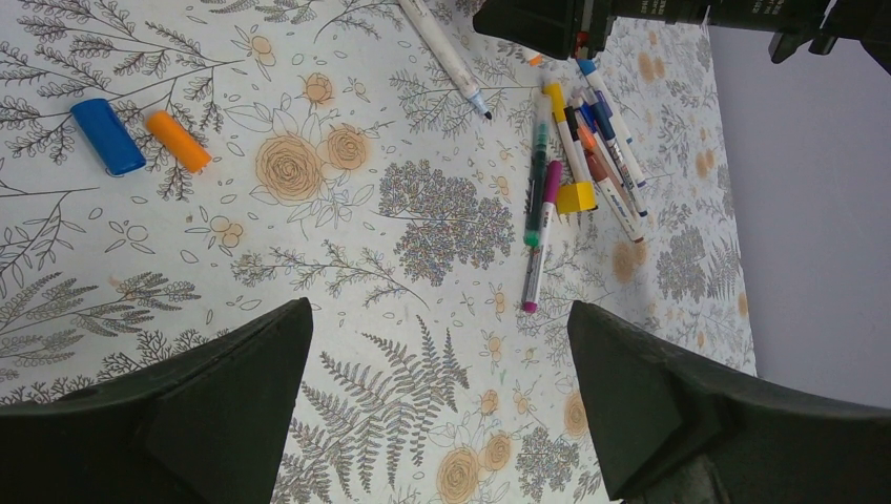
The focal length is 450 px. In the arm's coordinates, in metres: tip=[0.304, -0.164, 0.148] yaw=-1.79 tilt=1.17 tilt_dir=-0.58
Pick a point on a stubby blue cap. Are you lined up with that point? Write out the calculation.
Stubby blue cap: pixel (97, 120)
Spot straight below the gripper: (287, 319)
Error right in the image ≈ -0.095 m
Error up in the image ≈ 0.084 m
Image right, in the arm's axes = (cos(yaw), sin(yaw)) = (cos(-1.79), sin(-1.79)) = (-0.217, -0.976)
Image up, in the arm's axes = (-sin(yaw), cos(yaw)) = (0.976, -0.217)
Move = error right × image right + error up × image up = -0.095 × (-0.217, -0.976) + 0.084 × (0.976, -0.217) = (0.103, 0.074) m
Goal = tip + move = (0.304, -0.164) + (0.103, 0.074) = (0.407, -0.090) m
Length of the move = √(0.103² + 0.074²) = 0.127 m
Lined up (within 0.02 m)? 0.127 ≥ 0.02, so no
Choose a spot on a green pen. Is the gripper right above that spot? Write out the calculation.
Green pen: pixel (542, 104)
Spot straight below the gripper: (287, 319)
Error right in the image ≈ 0.222 m
Error up in the image ≈ 0.201 m
Image right, in the arm's axes = (cos(yaw), sin(yaw)) = (cos(-1.79), sin(-1.79)) = (-0.217, -0.976)
Image up, in the arm's axes = (-sin(yaw), cos(yaw)) = (0.976, -0.217)
Move = error right × image right + error up × image up = 0.222 × (-0.217, -0.976) + 0.201 × (0.976, -0.217) = (0.148, -0.260) m
Goal = tip + move = (0.304, -0.164) + (0.148, -0.260) = (0.452, -0.424) m
Length of the move = √(0.148² + (-0.260)²) = 0.299 m
Lined up (within 0.02 m)? 0.299 ≥ 0.02, so no
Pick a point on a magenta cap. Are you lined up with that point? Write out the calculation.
Magenta cap: pixel (555, 167)
Spot straight below the gripper: (287, 319)
Error right in the image ≈ 0.232 m
Error up in the image ≈ 0.142 m
Image right, in the arm's axes = (cos(yaw), sin(yaw)) = (cos(-1.79), sin(-1.79)) = (-0.217, -0.976)
Image up, in the arm's axes = (-sin(yaw), cos(yaw)) = (0.976, -0.217)
Move = error right × image right + error up × image up = 0.232 × (-0.217, -0.976) + 0.142 × (0.976, -0.217) = (0.088, -0.257) m
Goal = tip + move = (0.304, -0.164) + (0.088, -0.257) = (0.392, -0.421) m
Length of the move = √(0.088² + (-0.257)²) = 0.272 m
Lined up (within 0.02 m)? 0.272 ≥ 0.02, so no
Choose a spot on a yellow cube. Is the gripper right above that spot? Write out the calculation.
Yellow cube: pixel (577, 193)
Spot straight below the gripper: (287, 319)
Error right in the image ≈ 0.244 m
Error up in the image ≈ 0.116 m
Image right, in the arm's axes = (cos(yaw), sin(yaw)) = (cos(-1.79), sin(-1.79)) = (-0.217, -0.976)
Image up, in the arm's axes = (-sin(yaw), cos(yaw)) = (0.976, -0.217)
Move = error right × image right + error up × image up = 0.244 × (-0.217, -0.976) + 0.116 × (0.976, -0.217) = (0.060, -0.263) m
Goal = tip + move = (0.304, -0.164) + (0.060, -0.263) = (0.364, -0.427) m
Length of the move = √(0.060² + (-0.263)²) = 0.270 m
Lined up (within 0.02 m)? 0.270 ≥ 0.02, so no
